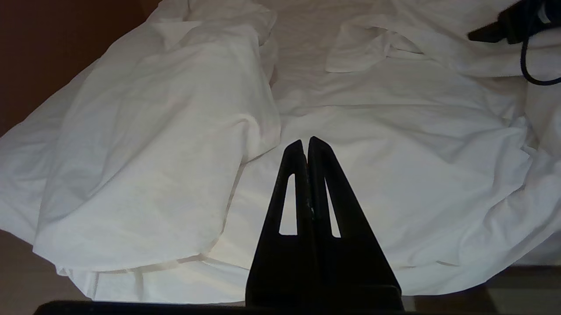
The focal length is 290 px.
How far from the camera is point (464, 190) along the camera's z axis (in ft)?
1.159

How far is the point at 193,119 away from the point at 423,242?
31.8cm

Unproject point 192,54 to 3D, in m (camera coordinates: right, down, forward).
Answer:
(-0.113, -0.135, 0.357)

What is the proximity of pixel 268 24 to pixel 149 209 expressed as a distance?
0.351 metres

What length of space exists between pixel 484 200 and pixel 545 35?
11.27 inches

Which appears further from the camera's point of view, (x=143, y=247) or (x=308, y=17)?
(x=308, y=17)

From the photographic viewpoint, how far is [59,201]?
386mm

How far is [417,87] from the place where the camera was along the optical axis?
18.58 inches

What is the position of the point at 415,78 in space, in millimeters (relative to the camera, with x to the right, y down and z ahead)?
(229, -143, 489)

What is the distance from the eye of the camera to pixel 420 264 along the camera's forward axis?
0.345 m

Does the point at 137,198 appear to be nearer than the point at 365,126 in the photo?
Yes

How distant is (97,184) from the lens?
1.257ft

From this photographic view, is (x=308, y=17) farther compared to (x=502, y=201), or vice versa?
(x=308, y=17)

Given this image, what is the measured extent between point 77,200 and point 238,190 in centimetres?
21.5

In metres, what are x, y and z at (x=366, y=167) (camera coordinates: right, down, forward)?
(0.119, 0.008, 0.400)

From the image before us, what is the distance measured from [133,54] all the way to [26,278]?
104.3 cm

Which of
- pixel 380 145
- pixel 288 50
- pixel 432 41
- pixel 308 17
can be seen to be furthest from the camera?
pixel 308 17

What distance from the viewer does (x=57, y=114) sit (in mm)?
612

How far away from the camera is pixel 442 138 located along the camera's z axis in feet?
1.252

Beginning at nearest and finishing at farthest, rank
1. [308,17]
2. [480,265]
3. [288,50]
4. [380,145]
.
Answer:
[480,265], [380,145], [288,50], [308,17]

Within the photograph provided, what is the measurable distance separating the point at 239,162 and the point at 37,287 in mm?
1120

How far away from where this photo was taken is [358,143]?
418 mm

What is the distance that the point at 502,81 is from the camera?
476 mm
